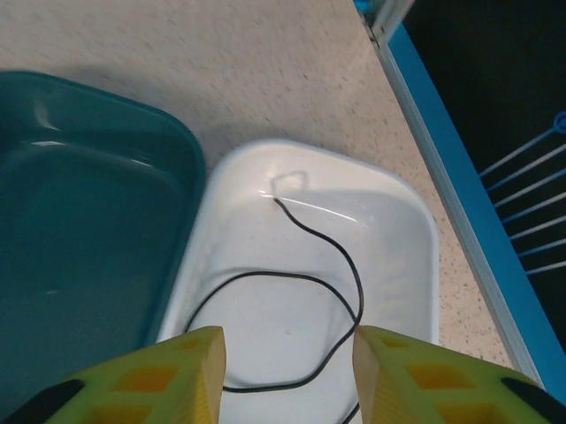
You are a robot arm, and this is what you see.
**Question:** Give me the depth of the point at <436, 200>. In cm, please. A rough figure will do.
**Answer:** 34

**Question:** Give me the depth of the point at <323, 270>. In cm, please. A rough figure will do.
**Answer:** 28

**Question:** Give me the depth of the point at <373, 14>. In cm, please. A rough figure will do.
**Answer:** 44

